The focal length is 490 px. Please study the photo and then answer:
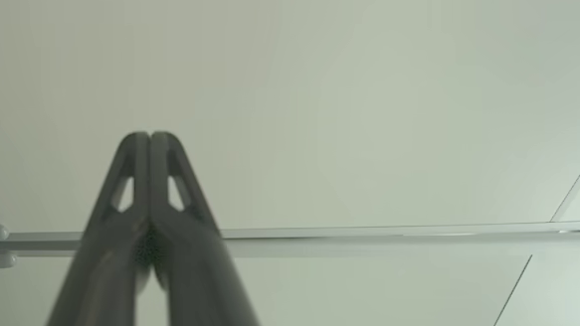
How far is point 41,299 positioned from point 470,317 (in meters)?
0.90

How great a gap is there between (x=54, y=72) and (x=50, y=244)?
393mm

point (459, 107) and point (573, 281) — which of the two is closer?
point (459, 107)

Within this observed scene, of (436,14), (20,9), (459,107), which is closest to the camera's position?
(20,9)

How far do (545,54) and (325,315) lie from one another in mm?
631

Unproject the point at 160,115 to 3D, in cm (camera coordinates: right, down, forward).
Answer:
(-19.5, -7.2, 73.1)

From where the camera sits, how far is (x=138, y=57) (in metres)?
0.66

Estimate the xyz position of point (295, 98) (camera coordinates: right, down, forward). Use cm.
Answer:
(0.9, -9.8, 76.1)

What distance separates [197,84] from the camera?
2.325 feet

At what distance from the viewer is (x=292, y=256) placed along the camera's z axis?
0.95 metres

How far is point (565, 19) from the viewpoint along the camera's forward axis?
0.76 metres

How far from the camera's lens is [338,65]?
2.420 feet

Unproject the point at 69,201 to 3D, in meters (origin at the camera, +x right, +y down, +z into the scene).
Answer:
(-0.381, 0.072, 0.809)

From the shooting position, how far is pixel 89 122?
710 millimetres

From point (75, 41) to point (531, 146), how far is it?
0.75 meters

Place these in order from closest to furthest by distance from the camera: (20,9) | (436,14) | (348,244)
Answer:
(20,9) < (436,14) < (348,244)

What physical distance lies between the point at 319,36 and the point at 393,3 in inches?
4.06

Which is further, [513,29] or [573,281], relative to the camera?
[573,281]

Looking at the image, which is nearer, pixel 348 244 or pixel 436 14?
pixel 436 14

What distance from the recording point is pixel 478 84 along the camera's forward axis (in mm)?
807

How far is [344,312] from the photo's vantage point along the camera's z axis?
3.587ft

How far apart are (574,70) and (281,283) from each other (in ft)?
1.97

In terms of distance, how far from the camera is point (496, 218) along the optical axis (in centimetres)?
102.3
